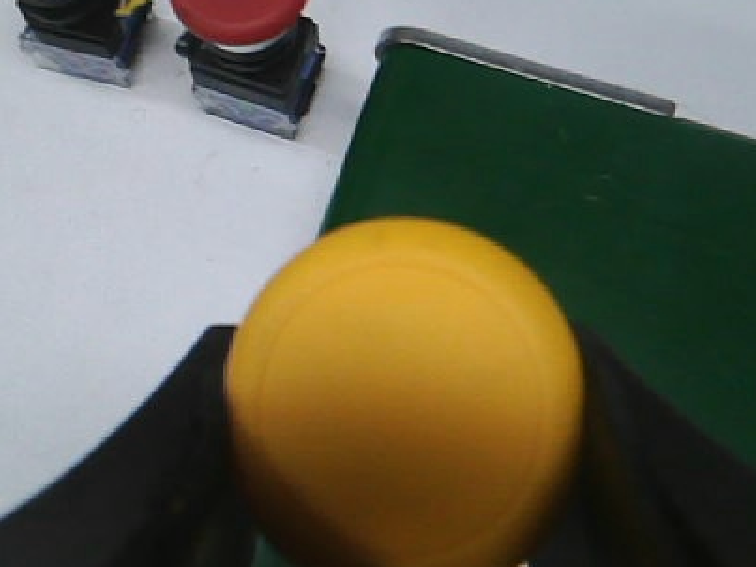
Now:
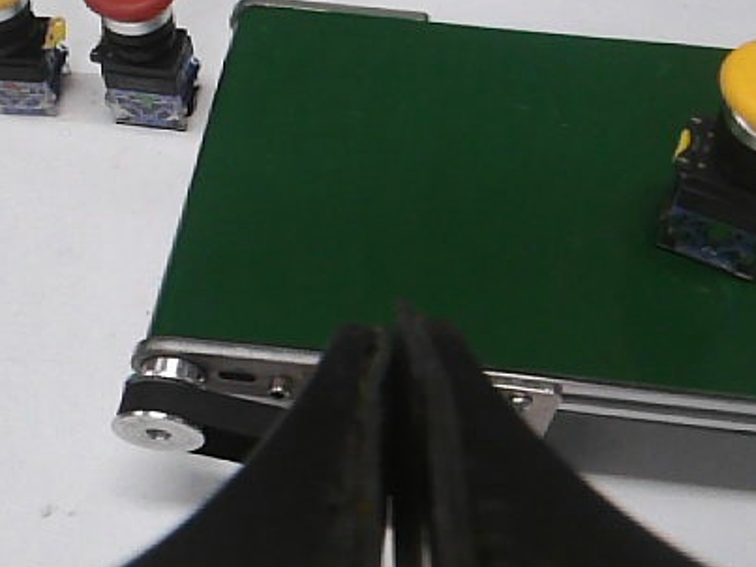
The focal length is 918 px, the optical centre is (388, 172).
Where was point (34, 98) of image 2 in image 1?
[102, 68]
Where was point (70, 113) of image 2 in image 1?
[147, 84]
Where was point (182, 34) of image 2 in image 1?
[307, 26]
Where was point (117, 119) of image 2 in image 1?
[206, 107]
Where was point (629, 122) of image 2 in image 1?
out of view
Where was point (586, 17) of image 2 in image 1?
out of view
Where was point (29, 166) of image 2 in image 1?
[87, 161]
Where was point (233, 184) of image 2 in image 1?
hidden
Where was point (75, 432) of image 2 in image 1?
out of view
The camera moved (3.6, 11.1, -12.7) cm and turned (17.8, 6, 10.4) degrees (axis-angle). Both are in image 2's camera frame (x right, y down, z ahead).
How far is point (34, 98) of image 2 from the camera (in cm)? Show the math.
Match in image 1: (102, 68)
Lens distortion: small
Corrected for the turn = (102, 68) rotated by (-17.8, -6, -10.4) degrees = (-4, 423)
Disparity in y = 423 - 98 = 325 px
Pixels from centre = 423 - 172 = 251 px
Depth = (focal length · move down - pixels from centre · move ahead) / disparity = (918 · 11.1 - 251 · (-12.7)) / 325 = (10189.8 - (-3187.7)) / 325 = 13377.5 / 325 = 41.2 cm
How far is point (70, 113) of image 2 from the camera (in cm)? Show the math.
Match in image 1: (147, 84)
Lens distortion: small
Corrected for the turn = (147, 84) rotated by (-17.8, -6, -10.4) degrees = (47, 431)
Disparity in y = 431 - 113 = 318 px
Pixels from centre = 431 - 172 = 259 px
Depth = (focal length · move down - pixels from centre · move ahead) / disparity = (918 · 11.1 - 259 · (-12.7)) / 318 = (10189.8 - (-3289.3)) / 318 = 13479.1 / 318 = 42.4 cm
